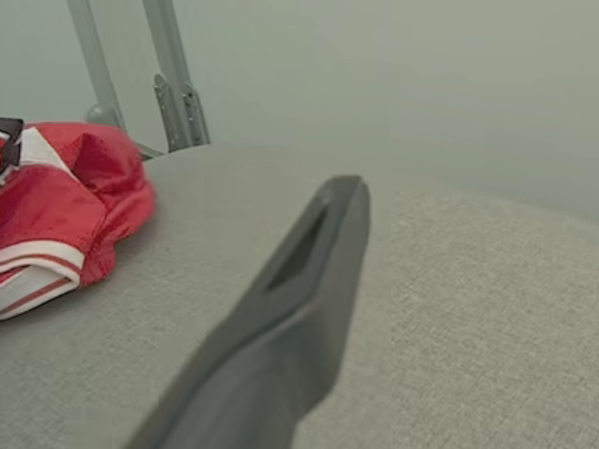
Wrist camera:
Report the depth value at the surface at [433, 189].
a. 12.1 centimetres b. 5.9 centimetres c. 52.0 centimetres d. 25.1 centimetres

c

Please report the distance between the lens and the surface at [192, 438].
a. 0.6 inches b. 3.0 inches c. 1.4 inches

b

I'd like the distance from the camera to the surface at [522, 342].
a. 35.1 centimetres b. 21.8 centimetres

a

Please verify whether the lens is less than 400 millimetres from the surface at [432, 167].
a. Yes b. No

b

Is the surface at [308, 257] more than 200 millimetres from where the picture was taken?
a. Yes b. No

b

